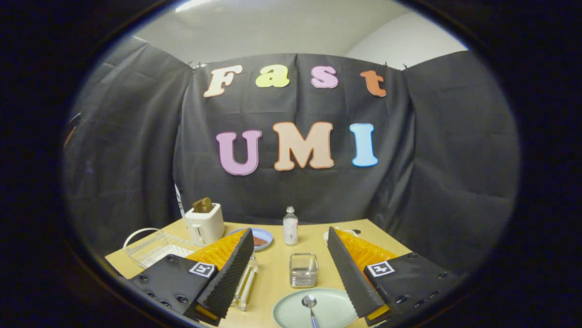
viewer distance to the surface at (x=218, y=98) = 96.7 centimeters.
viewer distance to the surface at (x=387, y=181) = 89.6 centimeters.
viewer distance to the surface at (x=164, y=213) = 79.6 centimeters.
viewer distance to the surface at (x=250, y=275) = 34.5 centimeters.
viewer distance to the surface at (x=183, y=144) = 94.1 centimeters.
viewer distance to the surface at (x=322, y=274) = 37.8 centimeters.
